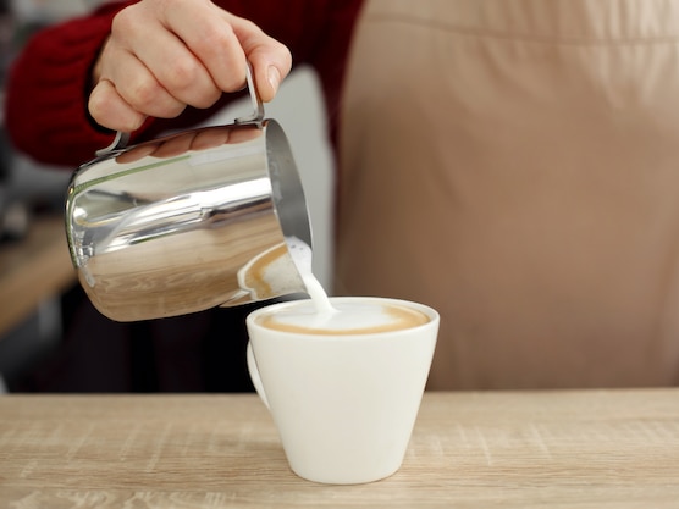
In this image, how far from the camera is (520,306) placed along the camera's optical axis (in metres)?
1.03

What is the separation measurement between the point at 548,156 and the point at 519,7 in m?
0.17

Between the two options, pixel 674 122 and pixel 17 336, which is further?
pixel 17 336

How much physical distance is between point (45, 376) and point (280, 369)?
963 mm

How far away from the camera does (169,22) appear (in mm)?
642

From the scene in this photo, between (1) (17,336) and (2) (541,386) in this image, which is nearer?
(2) (541,386)

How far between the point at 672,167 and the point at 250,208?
593 millimetres

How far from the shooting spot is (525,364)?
103 cm

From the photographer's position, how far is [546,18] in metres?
1.00

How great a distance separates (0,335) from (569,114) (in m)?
1.08

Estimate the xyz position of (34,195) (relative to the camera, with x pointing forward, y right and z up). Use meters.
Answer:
(2.19, -0.75, 0.14)

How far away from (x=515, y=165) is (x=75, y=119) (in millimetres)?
497

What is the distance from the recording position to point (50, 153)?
1.12 meters

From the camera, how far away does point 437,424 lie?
695mm

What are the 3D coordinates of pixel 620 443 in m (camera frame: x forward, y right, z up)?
(0.65, 0.21, -0.14)

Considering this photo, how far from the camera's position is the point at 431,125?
1.03m

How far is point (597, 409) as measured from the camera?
2.38 ft

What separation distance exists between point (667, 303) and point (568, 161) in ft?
0.65

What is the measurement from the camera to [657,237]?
998mm

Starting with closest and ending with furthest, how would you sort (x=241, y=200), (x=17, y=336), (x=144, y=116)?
(x=241, y=200), (x=144, y=116), (x=17, y=336)

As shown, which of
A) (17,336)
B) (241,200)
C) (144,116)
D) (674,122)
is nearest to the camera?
(241,200)

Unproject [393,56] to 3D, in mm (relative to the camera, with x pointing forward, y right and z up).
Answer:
(1062, 65, 237)
